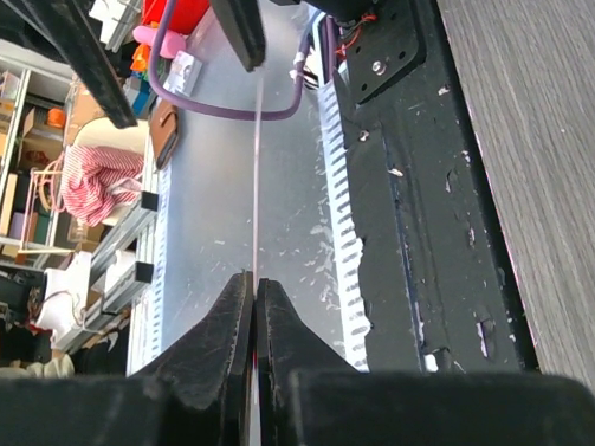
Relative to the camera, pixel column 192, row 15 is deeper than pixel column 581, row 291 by 54.5 centimeters.
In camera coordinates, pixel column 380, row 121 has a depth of 39.2 centimeters.
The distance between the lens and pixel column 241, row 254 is 52.0 centimeters.
